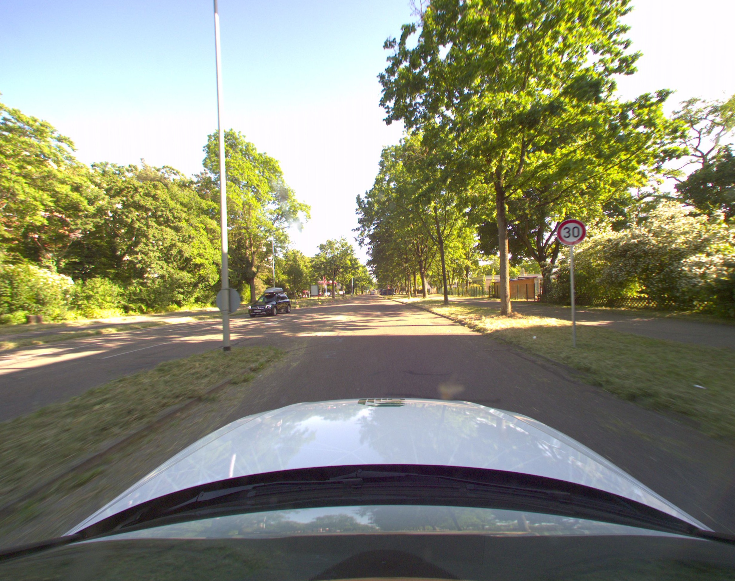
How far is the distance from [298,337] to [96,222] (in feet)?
85.0

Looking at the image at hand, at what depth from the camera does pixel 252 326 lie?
14.6 meters

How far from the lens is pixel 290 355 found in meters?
6.99

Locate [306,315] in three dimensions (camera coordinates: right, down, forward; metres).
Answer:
(-4.06, 1.66, 19.55)

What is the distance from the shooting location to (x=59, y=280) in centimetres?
2135

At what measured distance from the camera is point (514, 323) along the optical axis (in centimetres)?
1009

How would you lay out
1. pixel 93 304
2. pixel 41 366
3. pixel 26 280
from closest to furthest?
pixel 41 366 < pixel 26 280 < pixel 93 304

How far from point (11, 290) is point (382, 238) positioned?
103 ft

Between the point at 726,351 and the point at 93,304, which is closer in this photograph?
the point at 726,351

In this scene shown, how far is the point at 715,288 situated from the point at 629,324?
306 centimetres

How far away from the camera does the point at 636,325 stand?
8.97 m

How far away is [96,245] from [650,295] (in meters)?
43.0

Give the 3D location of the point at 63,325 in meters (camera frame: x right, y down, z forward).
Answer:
(-17.16, 1.93, 17.03)

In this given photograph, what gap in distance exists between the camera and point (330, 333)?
10431mm

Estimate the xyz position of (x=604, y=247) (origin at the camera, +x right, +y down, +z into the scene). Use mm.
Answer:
(12113, -2169, 14261)

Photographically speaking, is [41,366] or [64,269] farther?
[64,269]

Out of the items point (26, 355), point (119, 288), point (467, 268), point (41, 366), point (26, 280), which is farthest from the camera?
point (467, 268)

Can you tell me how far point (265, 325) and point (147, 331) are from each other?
5.47 m

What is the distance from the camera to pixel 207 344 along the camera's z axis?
921cm

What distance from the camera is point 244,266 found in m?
39.3

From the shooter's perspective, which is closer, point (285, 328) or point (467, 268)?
point (285, 328)

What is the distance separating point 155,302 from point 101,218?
1054cm

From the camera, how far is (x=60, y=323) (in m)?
17.2
